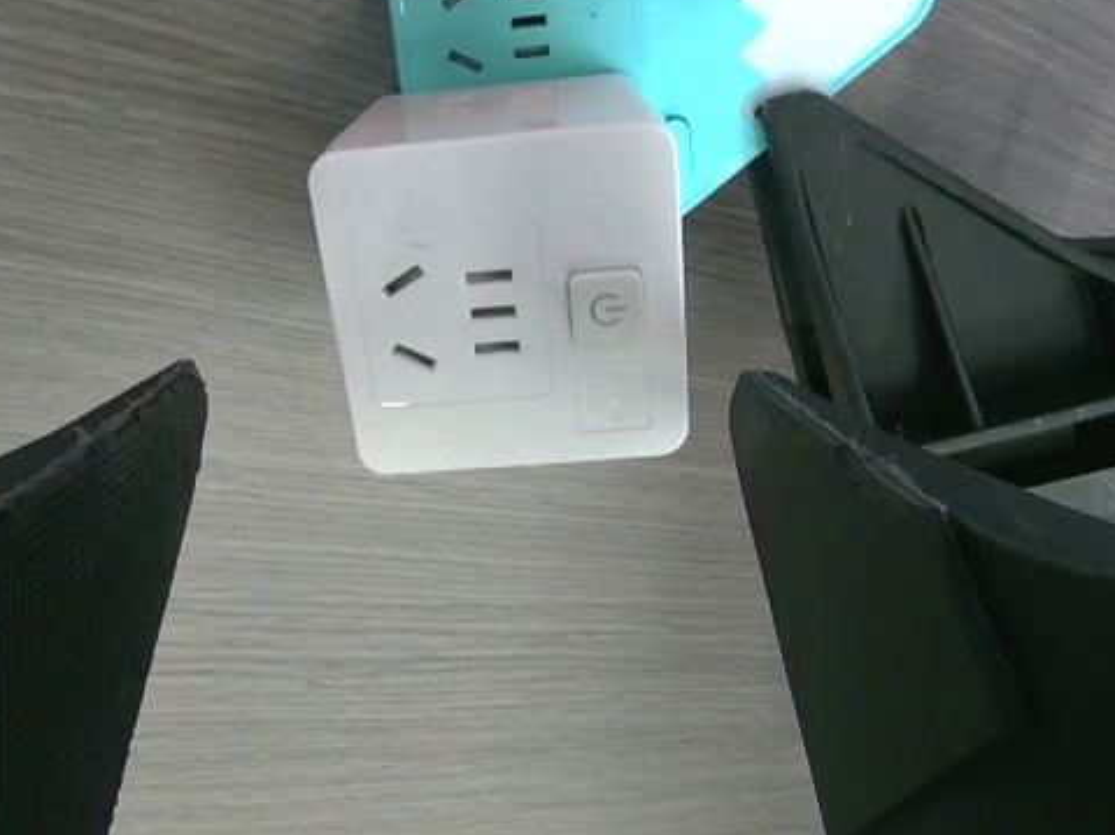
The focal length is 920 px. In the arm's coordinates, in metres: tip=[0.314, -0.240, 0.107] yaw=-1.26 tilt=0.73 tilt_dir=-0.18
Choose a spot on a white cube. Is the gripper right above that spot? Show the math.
White cube: pixel (494, 308)
Where the gripper would land: (464, 389)
Gap right in the picture ≈ 0.004 m
Gap up in the picture ≈ 0.015 m
Picture right, in the arm's axes = (cos(yaw), sin(yaw)) = (cos(-1.26), sin(-1.26)) = (0.306, -0.952)
Picture up, in the arm's axes = (-sin(yaw), cos(yaw)) = (0.952, 0.306)
Move = gap right · picture right + gap up · picture up = 0.004 · (0.306, -0.952) + 0.015 · (0.952, 0.306) = (0.016, 0.001) m
Target = tip + move = (0.314, -0.240) + (0.016, 0.001) = (0.330, -0.239) m
Length of the move = √(0.016² + 0.001²) = 0.016 m
Lined up (within 0.02 m)? 0.016 < 0.02, so yes
